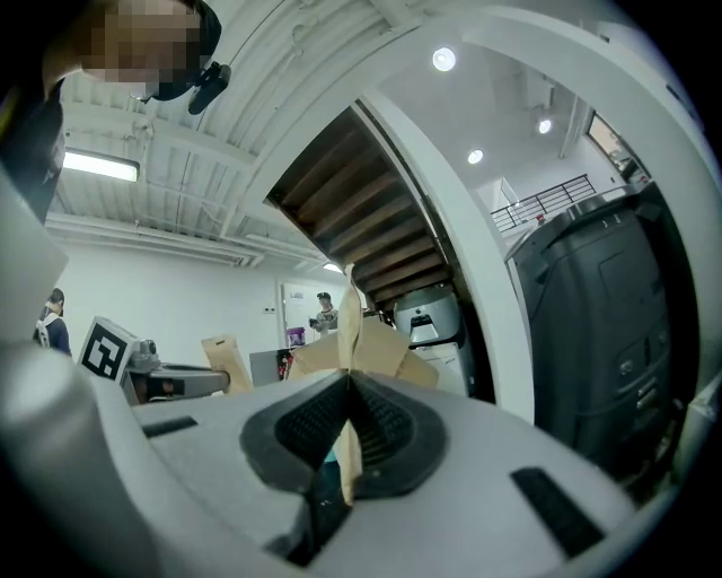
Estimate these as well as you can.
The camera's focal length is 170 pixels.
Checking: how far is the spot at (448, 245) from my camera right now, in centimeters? 206.2 cm
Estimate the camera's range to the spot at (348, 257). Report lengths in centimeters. 224.5 cm
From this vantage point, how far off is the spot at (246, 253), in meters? 2.246 m
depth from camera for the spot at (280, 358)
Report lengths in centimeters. 90.1 cm
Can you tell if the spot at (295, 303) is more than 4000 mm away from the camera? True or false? false
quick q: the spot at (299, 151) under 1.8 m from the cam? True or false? true
